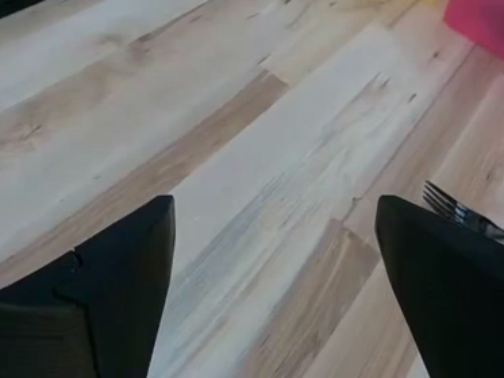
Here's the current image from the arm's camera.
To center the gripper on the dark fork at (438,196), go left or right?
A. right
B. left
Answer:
A.
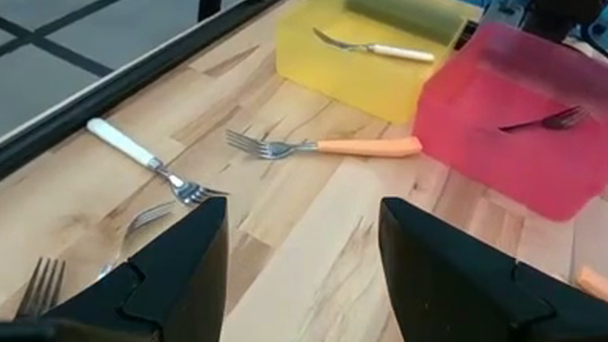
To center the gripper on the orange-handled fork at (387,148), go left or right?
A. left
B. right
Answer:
B.
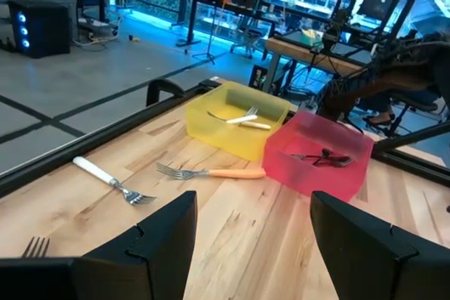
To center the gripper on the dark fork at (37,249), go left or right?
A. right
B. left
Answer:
B.
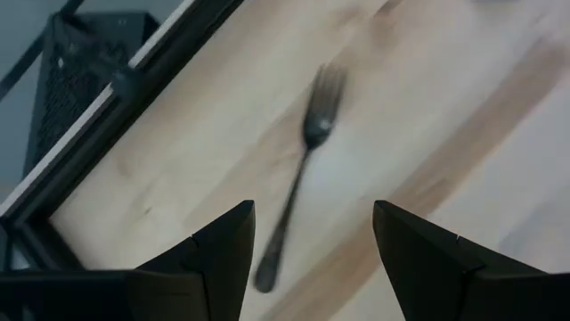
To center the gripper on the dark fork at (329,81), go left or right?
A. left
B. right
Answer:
B.
